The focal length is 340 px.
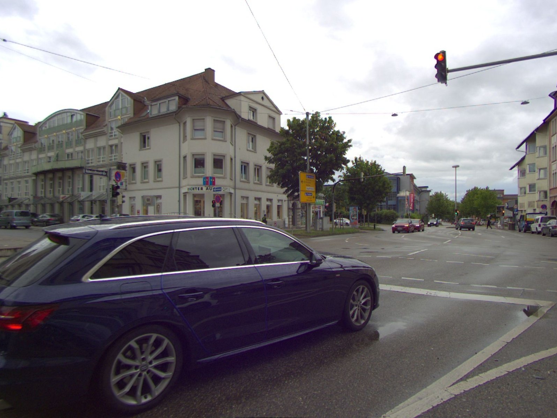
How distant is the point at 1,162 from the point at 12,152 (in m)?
4.28

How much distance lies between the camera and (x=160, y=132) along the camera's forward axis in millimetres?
34987

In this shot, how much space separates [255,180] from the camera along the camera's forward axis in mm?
38549

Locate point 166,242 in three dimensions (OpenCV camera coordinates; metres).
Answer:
(-1.03, 0.29, 3.11)

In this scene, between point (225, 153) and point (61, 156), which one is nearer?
point (225, 153)

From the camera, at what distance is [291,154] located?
31589mm

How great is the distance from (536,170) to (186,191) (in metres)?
50.4

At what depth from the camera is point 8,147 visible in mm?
55513

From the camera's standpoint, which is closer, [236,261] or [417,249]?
[236,261]

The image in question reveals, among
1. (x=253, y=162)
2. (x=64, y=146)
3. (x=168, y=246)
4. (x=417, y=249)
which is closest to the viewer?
(x=168, y=246)

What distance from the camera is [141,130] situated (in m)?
36.5

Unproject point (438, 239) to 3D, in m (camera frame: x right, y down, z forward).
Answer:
(9.10, 1.67, 19.78)

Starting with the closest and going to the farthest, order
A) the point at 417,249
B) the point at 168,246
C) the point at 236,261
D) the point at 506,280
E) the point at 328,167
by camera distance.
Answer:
the point at 168,246 → the point at 236,261 → the point at 506,280 → the point at 417,249 → the point at 328,167

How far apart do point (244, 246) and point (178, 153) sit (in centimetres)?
3222

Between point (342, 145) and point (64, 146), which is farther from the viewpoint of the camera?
point (64, 146)

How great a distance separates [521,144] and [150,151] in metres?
61.3

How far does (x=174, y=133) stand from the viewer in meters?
33.9

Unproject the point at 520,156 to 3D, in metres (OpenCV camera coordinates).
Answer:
(42.34, -8.88, 61.07)

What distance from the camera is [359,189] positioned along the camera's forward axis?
51.8 m

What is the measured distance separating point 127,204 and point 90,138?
40.2 ft

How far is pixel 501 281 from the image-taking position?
304 inches

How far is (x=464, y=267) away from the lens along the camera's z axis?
965cm

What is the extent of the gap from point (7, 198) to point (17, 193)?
233cm
